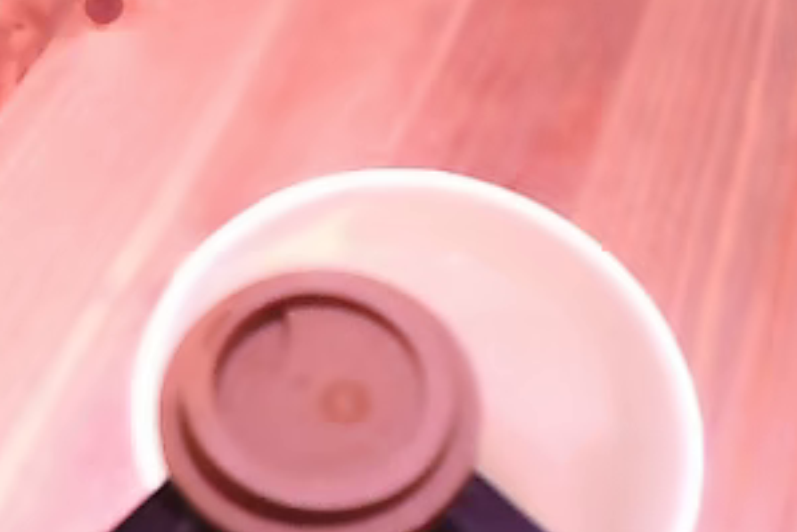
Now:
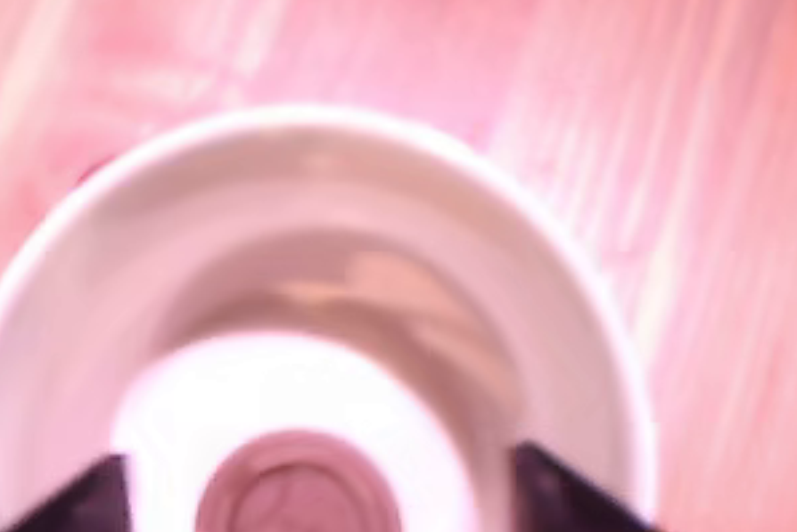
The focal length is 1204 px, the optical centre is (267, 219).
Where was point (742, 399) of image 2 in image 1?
out of view
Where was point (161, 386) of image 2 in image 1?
hidden
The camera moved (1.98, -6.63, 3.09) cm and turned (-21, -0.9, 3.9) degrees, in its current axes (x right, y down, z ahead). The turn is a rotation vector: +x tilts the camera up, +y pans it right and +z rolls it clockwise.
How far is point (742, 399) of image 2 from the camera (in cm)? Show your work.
In image 1: out of view, so can't triangulate
Depth ~ 21.8 cm
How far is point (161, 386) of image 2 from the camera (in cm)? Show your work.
In image 1: hidden, so can't triangulate
Depth ~ 21.3 cm
